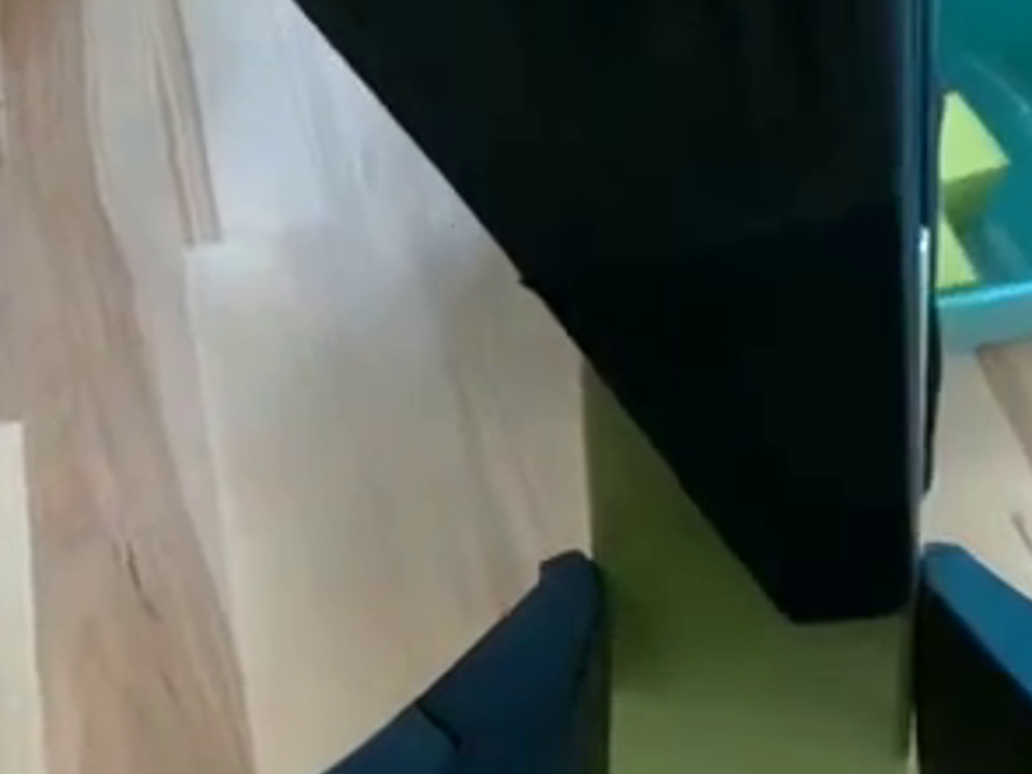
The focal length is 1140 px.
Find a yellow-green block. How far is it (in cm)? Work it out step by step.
Pixel: (977, 159)
Edges: (972, 113), (972, 222)
Size in pixels = 222 − 113 = 109 px
True size ≈ 3.3 cm
Distance = focal length × true size ÷ size in pixels = 1140 × 3.3 ÷ 109 = 34.5 cm
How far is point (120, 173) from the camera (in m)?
0.34
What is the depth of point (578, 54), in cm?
6.6
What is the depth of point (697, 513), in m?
0.09
